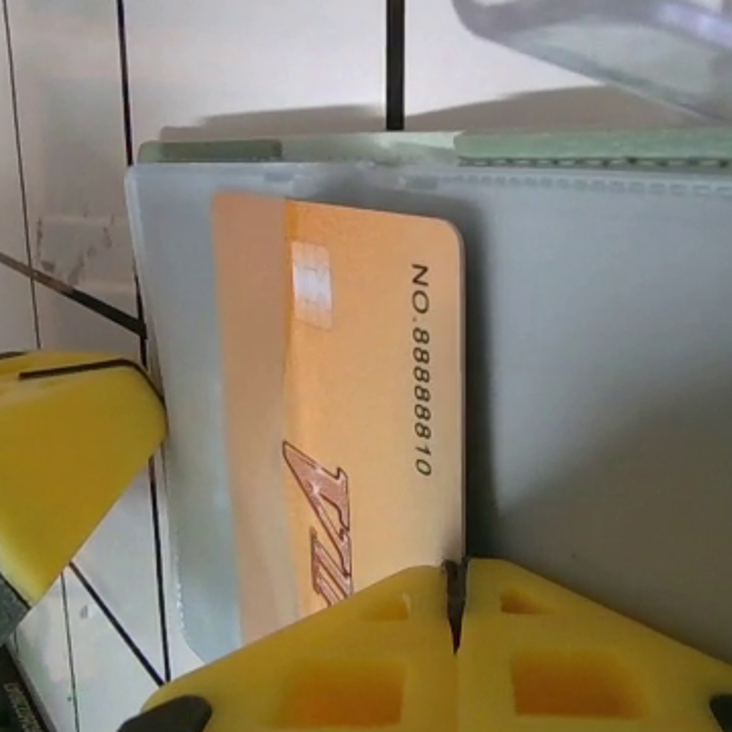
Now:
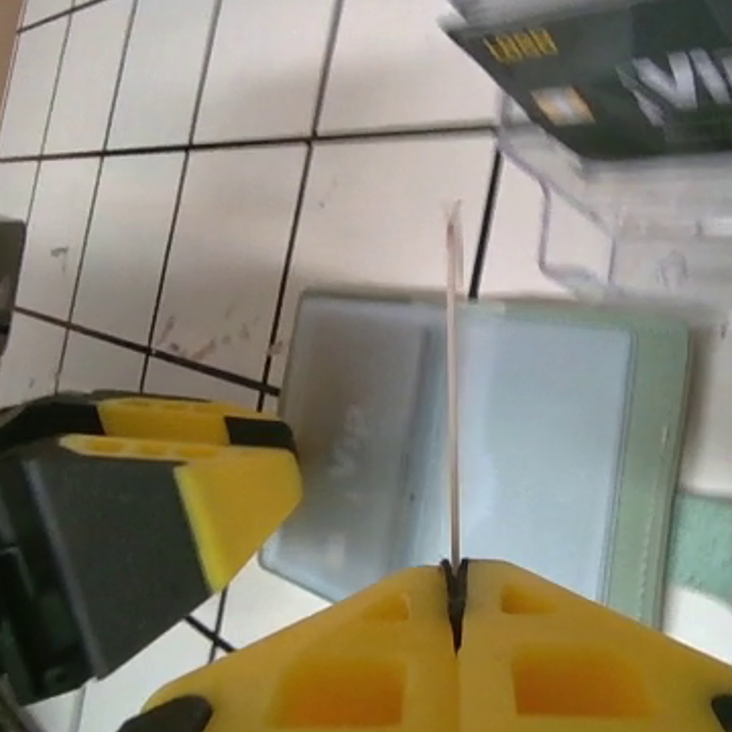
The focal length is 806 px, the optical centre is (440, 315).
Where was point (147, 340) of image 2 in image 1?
[26, 256]
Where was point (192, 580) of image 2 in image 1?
moved
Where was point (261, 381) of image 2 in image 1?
[138, 318]
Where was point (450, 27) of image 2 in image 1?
out of view
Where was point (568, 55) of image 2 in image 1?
out of view
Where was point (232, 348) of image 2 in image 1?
[100, 264]
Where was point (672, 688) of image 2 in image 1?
on the gripper
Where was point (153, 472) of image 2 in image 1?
moved
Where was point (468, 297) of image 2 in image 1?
[389, 136]
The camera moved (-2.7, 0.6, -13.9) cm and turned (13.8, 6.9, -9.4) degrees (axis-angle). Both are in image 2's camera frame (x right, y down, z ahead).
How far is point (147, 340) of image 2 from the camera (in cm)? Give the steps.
In image 1: (26, 256)
Lens distortion: small
Without the rotation = (26, 256) rotated by (-13.8, -6.9, 9.4) degrees = (-106, 373)
Parallax in x = -106 − 147 = -253 px
Pixels from centre = -106 − 440 = -546 px
Depth = (focal length × move right − pixels from centre × move ahead) ÷ parallax = (806 × (-2.7) − (-546) × (-13.9)) ÷ (-253) = (-2176.2 − 7589.4) ÷ (-253) = -9765.6 ÷ (-253) = 38.6 cm
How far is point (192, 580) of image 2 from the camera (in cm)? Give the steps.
In image 1: it moved, so can't triangulate
Depth by eye ≈ 20.3 cm
